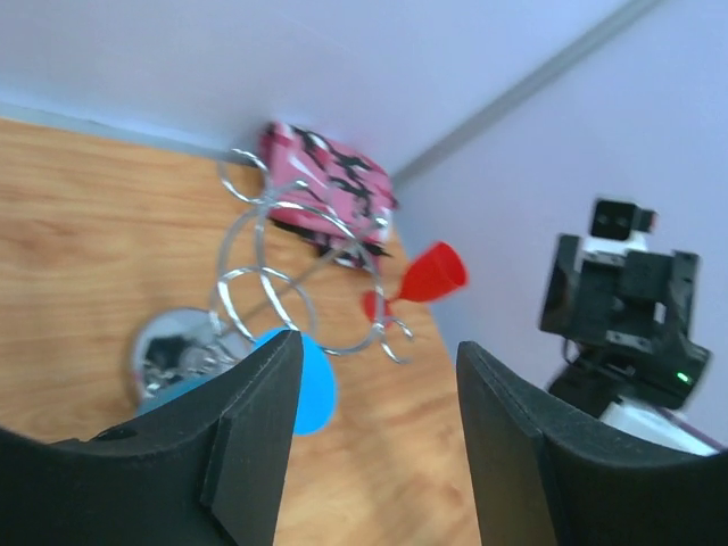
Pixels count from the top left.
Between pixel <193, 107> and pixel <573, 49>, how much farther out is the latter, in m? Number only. 0.180
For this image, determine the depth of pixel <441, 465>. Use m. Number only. 0.786
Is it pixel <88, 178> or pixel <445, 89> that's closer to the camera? pixel <88, 178>
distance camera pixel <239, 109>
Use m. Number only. 0.713
